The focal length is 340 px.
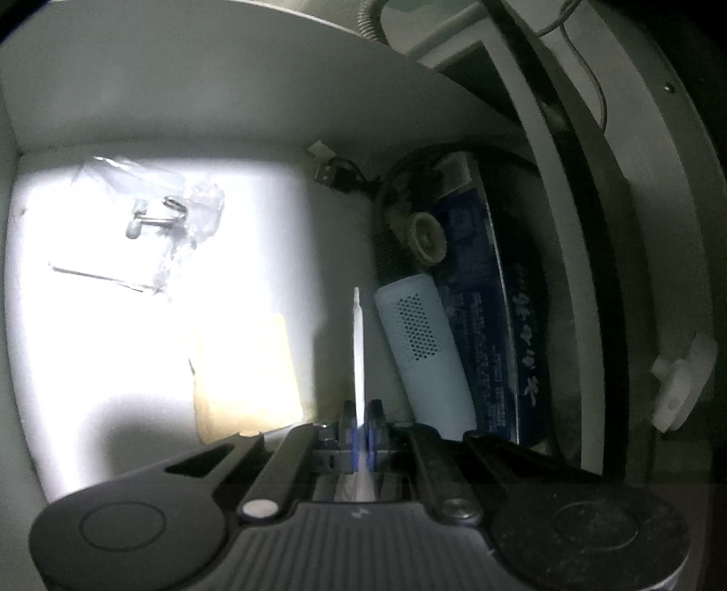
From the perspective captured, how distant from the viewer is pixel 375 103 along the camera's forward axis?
157mm

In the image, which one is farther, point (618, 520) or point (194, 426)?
point (194, 426)

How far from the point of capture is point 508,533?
47mm

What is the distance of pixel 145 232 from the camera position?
130mm

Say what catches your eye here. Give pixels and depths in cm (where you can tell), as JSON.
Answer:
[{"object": "yellow sponge", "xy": [246, 373]}, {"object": "pale blue tube", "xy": [423, 350], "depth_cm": 22.6}, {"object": "thin white card", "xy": [359, 350]}]

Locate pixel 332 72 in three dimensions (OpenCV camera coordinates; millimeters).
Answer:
(-15, -120, 124)

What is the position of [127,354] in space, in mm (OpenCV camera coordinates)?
(-105, 11, 123)

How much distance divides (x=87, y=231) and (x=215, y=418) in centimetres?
10.7

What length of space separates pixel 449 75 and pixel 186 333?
19.2cm

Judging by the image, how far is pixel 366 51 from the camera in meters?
0.11

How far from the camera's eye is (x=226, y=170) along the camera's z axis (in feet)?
0.52

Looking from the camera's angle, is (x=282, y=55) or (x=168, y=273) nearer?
(x=282, y=55)

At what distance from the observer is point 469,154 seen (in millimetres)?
222

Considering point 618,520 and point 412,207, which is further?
point 412,207

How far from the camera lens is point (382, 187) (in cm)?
23.3

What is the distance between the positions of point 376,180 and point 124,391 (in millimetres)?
209

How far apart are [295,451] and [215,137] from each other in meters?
0.17

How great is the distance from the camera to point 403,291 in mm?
223
